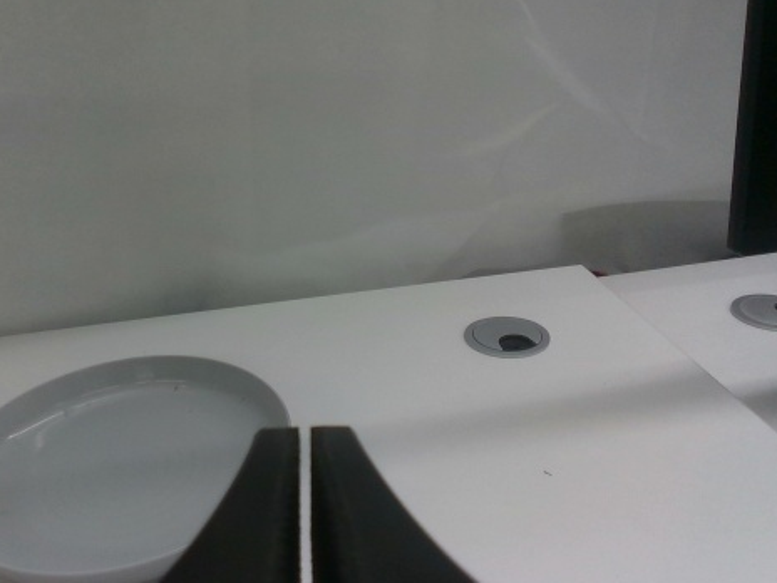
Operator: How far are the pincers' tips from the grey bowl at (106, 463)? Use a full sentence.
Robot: The grey bowl at (106, 463) lies roughly 33.4 centimetres from the fingertips.
